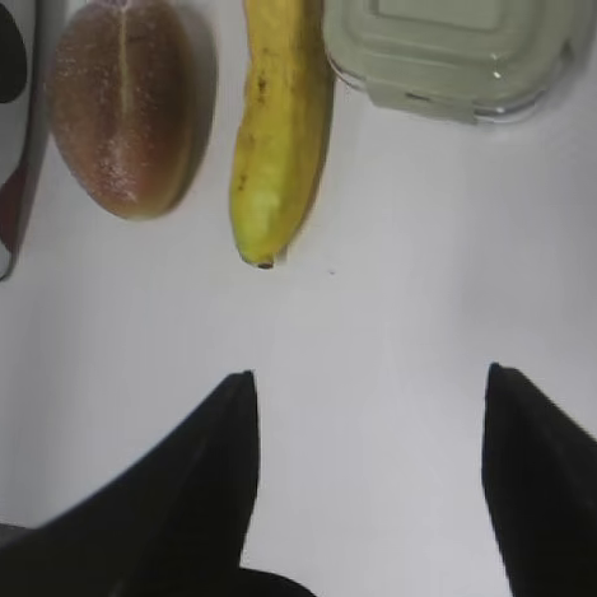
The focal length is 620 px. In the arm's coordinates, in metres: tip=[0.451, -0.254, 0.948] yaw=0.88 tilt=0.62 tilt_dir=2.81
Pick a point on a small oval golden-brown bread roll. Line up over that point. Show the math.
Small oval golden-brown bread roll: pixel (121, 75)
Where the gripper would land: (452, 388)
Offset right in the picture ≈ -0.145 m
Offset up in the picture ≈ 0.145 m
Picture right, in the arm's axes = (cos(yaw), sin(yaw)) = (cos(0.88), sin(0.88)) = (0.637, 0.771)
Picture up, in the arm's axes = (-sin(yaw), cos(yaw)) = (-0.771, 0.637)
Move = offset right × picture right + offset up × picture up = -0.145 × (0.637, 0.771) + 0.145 × (-0.771, 0.637) = (-0.204, -0.019) m
Goal = tip + move = (0.451, -0.254) + (-0.204, -0.019) = (0.247, -0.273) m
Distance to move = √((-0.204)² + (-0.019)²) = 0.205 m
Already lined up (within 0.02 m)? 0.205 ≥ 0.02, so no
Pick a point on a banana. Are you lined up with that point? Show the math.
Banana: pixel (283, 139)
Where the gripper would land: (452, 388)
Offset right in the picture ≈ -0.072 m
Offset up in the picture ≈ 0.115 m
Picture right, in the arm's axes = (cos(yaw), sin(yaw)) = (cos(0.88), sin(0.88)) = (0.637, 0.771)
Picture up, in the arm's axes = (-sin(yaw), cos(yaw)) = (-0.771, 0.637)
Move = offset right × picture right + offset up × picture up = -0.072 × (0.637, 0.771) + 0.115 × (-0.771, 0.637) = (-0.135, 0.018) m
Goal = tip + move = (0.451, -0.254) + (-0.135, 0.018) = (0.316, -0.236) m
Distance to move = √((-0.135)² + 0.018²) = 0.136 m
Lined up (within 0.02 m)? 0.136 ≥ 0.02, so no
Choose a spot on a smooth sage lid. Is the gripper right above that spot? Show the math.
Smooth sage lid: pixel (463, 60)
Where the gripper would land: (452, 388)
Offset right in the picture ≈ 0.013 m
Offset up in the picture ≈ 0.125 m
Picture right, in the arm's axes = (cos(yaw), sin(yaw)) = (cos(0.88), sin(0.88)) = (0.637, 0.771)
Picture up, in the arm's axes = (-sin(yaw), cos(yaw)) = (-0.771, 0.637)
Move = offset right × picture right + offset up × picture up = 0.013 × (0.637, 0.771) + 0.125 × (-0.771, 0.637) = (-0.088, 0.090) m
Goal = tip + move = (0.451, -0.254) + (-0.088, 0.090) = (0.363, -0.164) m
Distance to move = √((-0.088)² + 0.090²) = 0.126 m
Lined up (within 0.02 m)? 0.126 ≥ 0.02, so no
